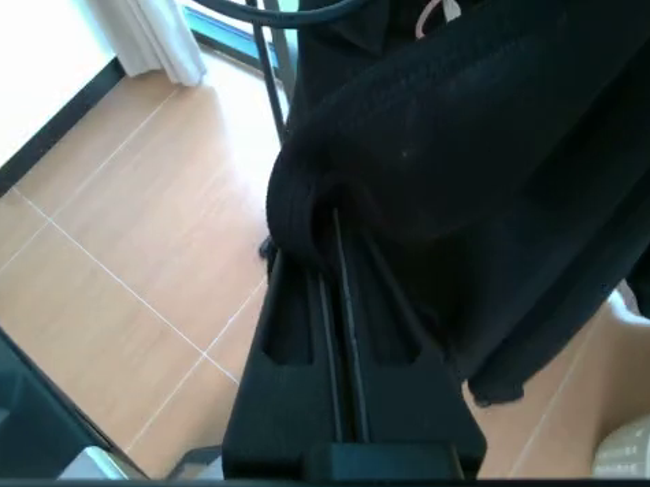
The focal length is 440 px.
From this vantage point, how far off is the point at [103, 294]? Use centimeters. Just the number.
147.5
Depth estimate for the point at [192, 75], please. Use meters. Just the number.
1.700
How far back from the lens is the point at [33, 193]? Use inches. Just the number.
67.3
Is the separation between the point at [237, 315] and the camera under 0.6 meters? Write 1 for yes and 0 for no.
0
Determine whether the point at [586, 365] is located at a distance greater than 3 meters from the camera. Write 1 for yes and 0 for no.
0
